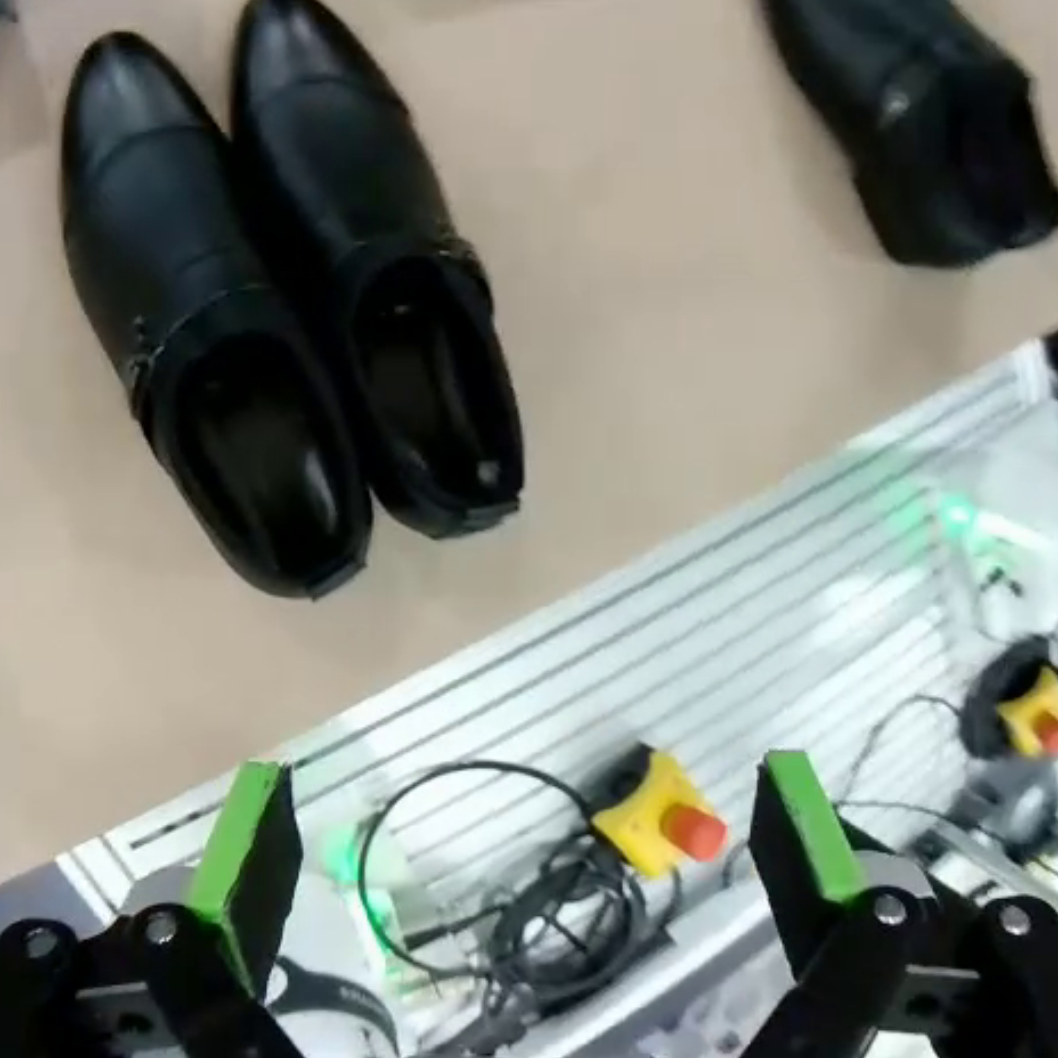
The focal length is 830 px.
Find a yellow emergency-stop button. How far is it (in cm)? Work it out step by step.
Position in the image: (657, 815)
Edges: (627, 863), (696, 790)
Apparent size = √((696 - 627)² + (863 - 790)²) = 100 px
Real size ≈ 8.0 cm
Distance = focal length · real size / apparent size = 830 · 8.0 / 100 = 66.4 cm
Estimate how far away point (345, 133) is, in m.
0.317
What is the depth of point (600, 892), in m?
0.683
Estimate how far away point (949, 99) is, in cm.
40.5
